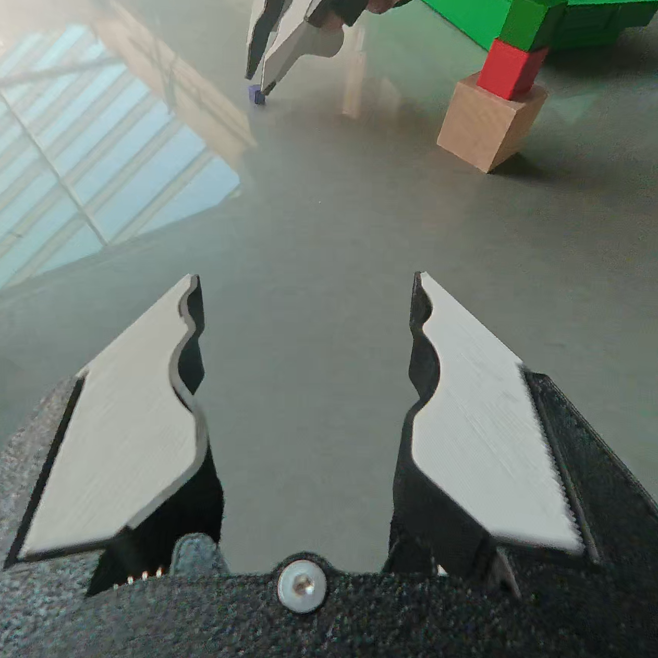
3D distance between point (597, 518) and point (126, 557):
0.07 m
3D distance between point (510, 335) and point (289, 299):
0.13 m
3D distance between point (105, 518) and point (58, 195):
0.27 m
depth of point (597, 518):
0.07 m
